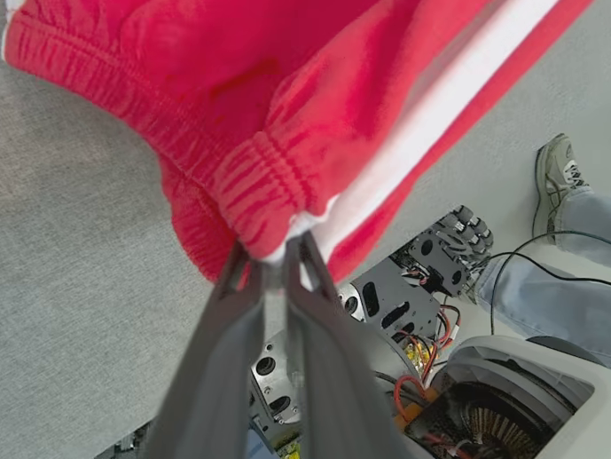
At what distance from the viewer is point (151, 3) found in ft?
0.49

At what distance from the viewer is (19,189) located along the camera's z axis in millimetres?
166

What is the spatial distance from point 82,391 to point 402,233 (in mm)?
230

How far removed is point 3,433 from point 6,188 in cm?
12.7

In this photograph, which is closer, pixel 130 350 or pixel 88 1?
pixel 88 1

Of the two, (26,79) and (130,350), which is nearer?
(26,79)

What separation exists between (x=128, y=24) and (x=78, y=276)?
0.12 m

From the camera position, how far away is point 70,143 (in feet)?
0.56

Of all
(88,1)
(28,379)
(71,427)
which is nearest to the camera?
(88,1)

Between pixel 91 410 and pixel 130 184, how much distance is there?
0.13 meters

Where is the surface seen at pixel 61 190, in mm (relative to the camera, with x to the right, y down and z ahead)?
(-104, -17, 175)

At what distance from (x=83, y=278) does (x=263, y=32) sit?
0.14 metres

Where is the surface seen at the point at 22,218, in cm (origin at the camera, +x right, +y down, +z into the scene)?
(-11.9, -0.4, 17.0)

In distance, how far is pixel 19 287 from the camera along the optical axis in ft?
0.59

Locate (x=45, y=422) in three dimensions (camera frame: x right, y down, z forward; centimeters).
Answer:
(-13.4, 10.0, 21.2)

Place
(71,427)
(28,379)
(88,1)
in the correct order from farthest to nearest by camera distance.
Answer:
(71,427) > (28,379) > (88,1)

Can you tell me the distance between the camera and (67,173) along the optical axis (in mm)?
175

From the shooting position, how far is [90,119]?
0.17 metres

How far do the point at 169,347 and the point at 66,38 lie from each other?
0.553 feet

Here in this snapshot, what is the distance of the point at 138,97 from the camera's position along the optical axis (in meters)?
0.15

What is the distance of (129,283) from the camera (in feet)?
0.69

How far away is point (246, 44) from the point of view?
16.9 centimetres

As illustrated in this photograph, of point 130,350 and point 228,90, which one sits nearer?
point 228,90
